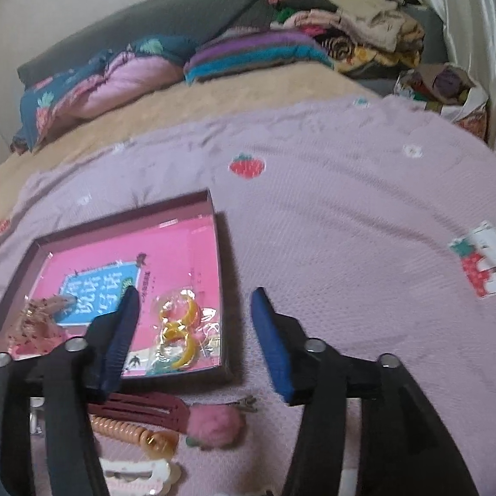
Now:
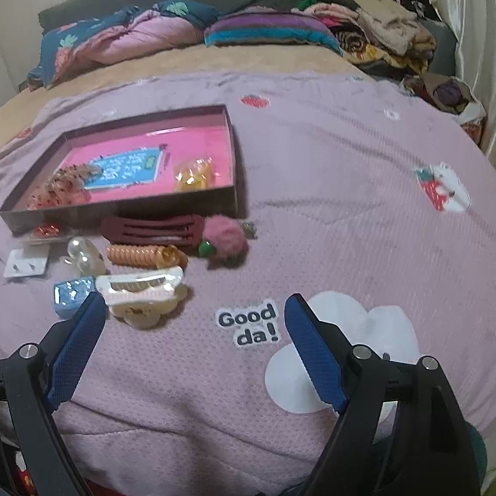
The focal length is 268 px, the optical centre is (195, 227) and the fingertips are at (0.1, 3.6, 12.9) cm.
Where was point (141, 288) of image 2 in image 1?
[130, 478]
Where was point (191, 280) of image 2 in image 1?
[184, 460]
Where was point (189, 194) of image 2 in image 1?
[169, 376]
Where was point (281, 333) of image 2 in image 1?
out of view
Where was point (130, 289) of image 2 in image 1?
[119, 477]
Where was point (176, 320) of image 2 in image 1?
out of view
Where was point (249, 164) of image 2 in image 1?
[245, 285]
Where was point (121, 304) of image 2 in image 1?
[113, 490]
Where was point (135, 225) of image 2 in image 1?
[115, 400]
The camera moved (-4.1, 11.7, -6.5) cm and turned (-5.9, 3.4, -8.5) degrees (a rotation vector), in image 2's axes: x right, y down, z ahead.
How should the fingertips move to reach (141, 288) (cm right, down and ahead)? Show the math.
In image 1: (130, 478)
Lens distortion: too large to triangulate
Depth by eye ≈ 20.8 cm
Right of the camera ≈ -4.3 cm
Down from the camera ≈ 4.9 cm
From the fingertips = (right, down, depth) − fingertips = (-4.3, 4.9, 20.8) − (0.1, 3.6, 12.9) = (-4.4, 1.3, 7.9) cm
If I closed now, would that point be between the fingertips? no
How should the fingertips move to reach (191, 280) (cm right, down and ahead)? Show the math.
In image 1: (184, 460)
Lens distortion: too large to triangulate
Depth by eye ≈ 22.9 cm
Right of the camera = (x − centre x) × depth ÷ focal length = (191 − 195) × 22.9 ÷ 268 = -0.3 cm
Down from the camera = (y − centre y) × depth ÷ focal length = (280 − 227) × 22.9 ÷ 268 = 4.5 cm
From the fingertips = (right, down, depth) − fingertips = (-0.3, 4.5, 22.9) − (0.1, 3.6, 12.9) = (-0.4, 0.9, 10.0) cm
If I closed now, would that point be between the fingertips? no
